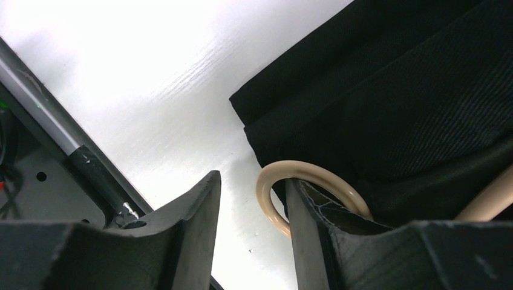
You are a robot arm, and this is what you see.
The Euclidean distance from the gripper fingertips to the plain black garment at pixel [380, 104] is 0.084 metres.
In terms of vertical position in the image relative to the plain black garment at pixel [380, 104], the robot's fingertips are further down.
